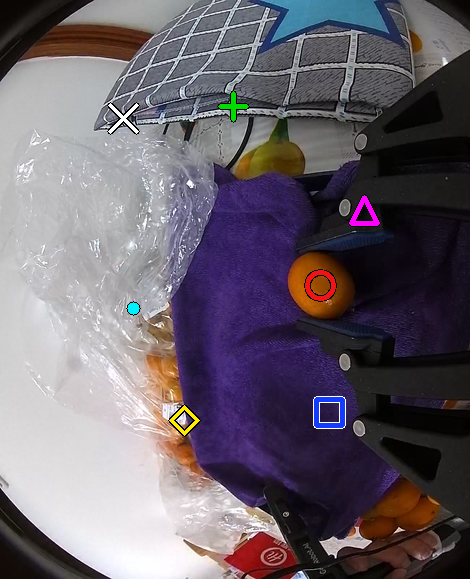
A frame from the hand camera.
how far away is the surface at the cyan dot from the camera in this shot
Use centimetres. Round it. 21 cm.
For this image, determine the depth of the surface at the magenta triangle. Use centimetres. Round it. 7 cm.
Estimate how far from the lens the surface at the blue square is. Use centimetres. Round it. 14 cm.
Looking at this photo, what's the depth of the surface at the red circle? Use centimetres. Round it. 9 cm.
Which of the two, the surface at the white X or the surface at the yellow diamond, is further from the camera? The surface at the yellow diamond.
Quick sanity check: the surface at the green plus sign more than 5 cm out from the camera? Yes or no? Yes.
